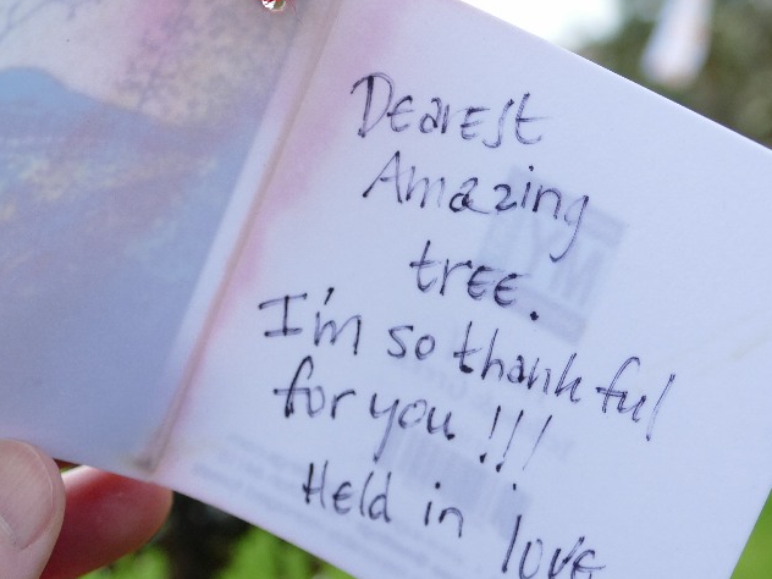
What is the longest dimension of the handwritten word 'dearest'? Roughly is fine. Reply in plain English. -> Maybe 2 cm.
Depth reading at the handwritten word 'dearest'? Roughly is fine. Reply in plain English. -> Roughly 15 cm from the viewpoint.
